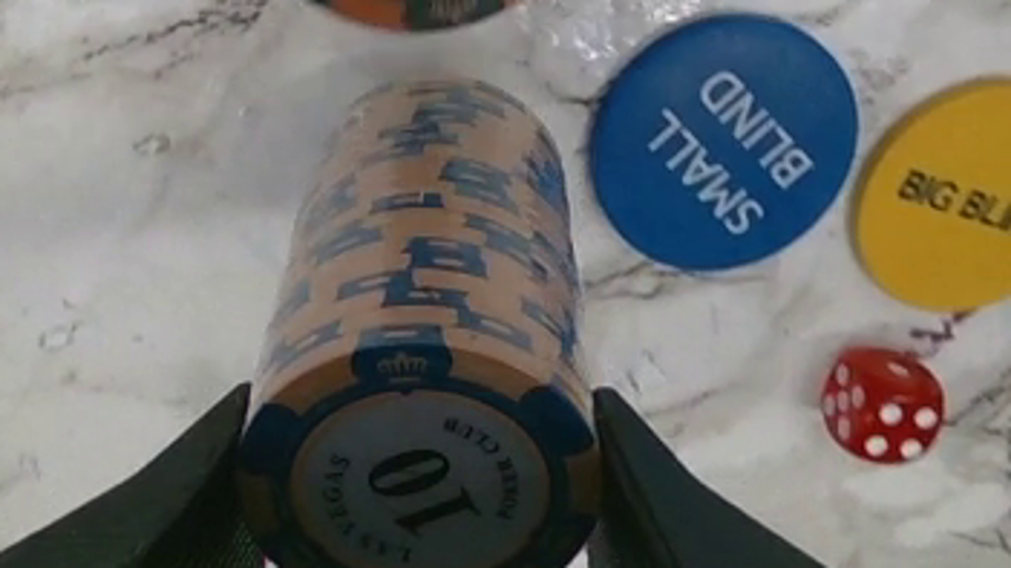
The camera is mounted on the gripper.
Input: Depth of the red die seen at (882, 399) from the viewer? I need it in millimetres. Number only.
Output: 220
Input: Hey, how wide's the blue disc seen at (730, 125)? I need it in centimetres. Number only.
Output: 4.8
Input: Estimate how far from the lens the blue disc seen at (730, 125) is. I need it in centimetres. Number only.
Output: 20.0
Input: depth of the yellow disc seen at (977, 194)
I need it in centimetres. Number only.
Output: 21.3
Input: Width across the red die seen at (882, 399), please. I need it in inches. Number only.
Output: 0.9
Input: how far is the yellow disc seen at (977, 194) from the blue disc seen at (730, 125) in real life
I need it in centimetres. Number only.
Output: 5.3
